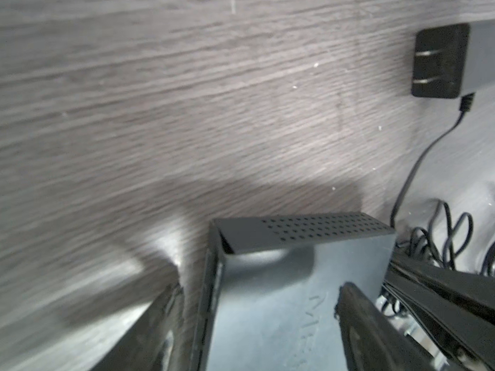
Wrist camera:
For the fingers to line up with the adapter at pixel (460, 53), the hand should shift 105 millimeters to the right.
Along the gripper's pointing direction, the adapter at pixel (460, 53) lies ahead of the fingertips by 69 millimeters.
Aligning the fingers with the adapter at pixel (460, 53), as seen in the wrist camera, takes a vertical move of 80 millimeters up.
